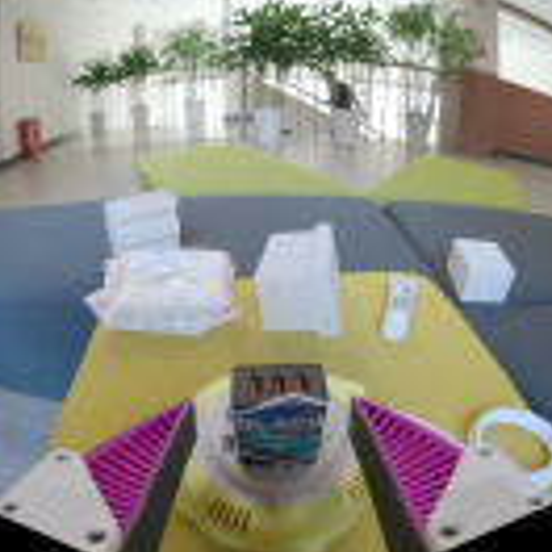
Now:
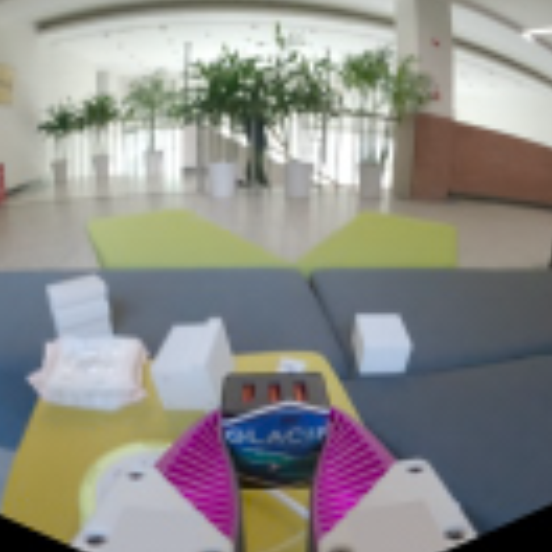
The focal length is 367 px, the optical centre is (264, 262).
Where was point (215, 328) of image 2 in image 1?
[326, 234]
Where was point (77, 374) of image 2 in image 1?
[151, 290]
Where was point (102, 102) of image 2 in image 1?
[140, 53]
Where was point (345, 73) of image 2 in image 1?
[390, 23]
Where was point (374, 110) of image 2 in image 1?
[420, 63]
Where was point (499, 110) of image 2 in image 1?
[542, 74]
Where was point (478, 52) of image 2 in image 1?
[520, 15]
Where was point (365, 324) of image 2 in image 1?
[466, 248]
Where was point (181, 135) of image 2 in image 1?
[223, 84]
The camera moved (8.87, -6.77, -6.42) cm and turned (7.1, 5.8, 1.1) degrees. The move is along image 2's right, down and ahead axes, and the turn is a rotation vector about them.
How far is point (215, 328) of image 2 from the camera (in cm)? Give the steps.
In image 1: (326, 234)
Lens distortion: small
Corrected for the turn = (326, 234) rotated by (-7.1, -5.8, -1.1) degrees = (288, 279)
Disparity in x = 288 - 215 = 73 px
Pixels from centre = 288 - 264 = 24 px
Depth = (focal length × move right - pixels from centre × move ahead) / disparity = (367 × 8.87 - 24 × (-6.42)) / 73 = (3255.29 - (-154.08)) / 73 = 3409.37 / 73 = 46.7 cm
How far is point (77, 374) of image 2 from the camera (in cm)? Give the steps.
In image 1: (151, 290)
Lens distortion: too large to triangulate
Depth ≈ 40.7 cm
